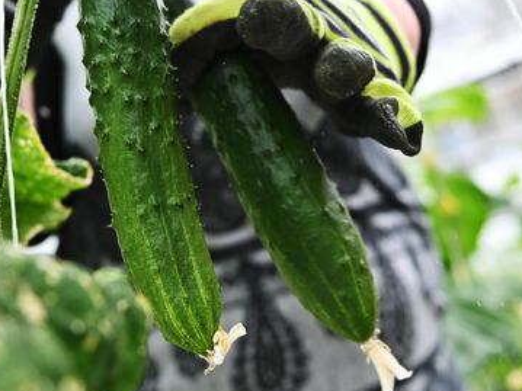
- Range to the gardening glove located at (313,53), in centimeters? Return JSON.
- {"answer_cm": 66.0}
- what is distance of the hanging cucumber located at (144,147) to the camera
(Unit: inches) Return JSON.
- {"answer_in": 25.9}
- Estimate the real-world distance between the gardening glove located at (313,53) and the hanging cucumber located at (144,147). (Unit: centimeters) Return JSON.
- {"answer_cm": 8.3}
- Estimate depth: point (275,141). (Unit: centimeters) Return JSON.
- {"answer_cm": 68.0}
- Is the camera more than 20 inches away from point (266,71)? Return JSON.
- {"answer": true}
